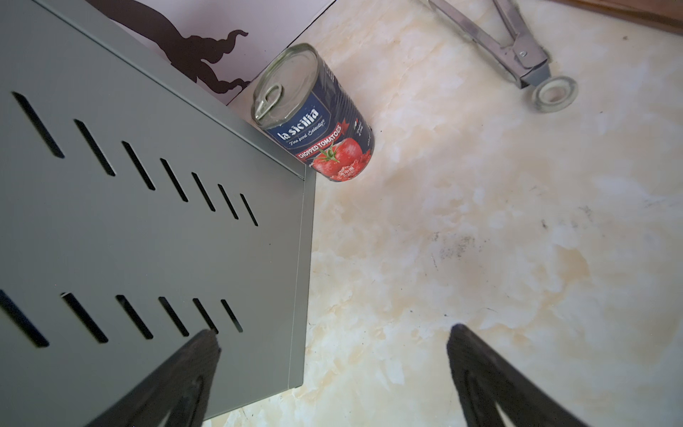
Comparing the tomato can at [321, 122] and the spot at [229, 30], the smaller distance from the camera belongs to the tomato can at [321, 122].
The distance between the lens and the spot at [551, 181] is 6 inches.
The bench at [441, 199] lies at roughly 8 inches from the camera.
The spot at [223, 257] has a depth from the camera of 7 inches.
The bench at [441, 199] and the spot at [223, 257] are 7 inches apart.
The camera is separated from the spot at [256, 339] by 7 inches.
